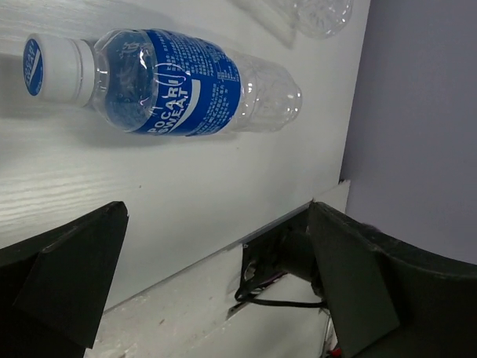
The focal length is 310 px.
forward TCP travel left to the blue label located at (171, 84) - 5.3 cm
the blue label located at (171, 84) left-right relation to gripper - Left
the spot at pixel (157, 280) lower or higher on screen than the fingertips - Lower
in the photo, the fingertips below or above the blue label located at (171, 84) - Below
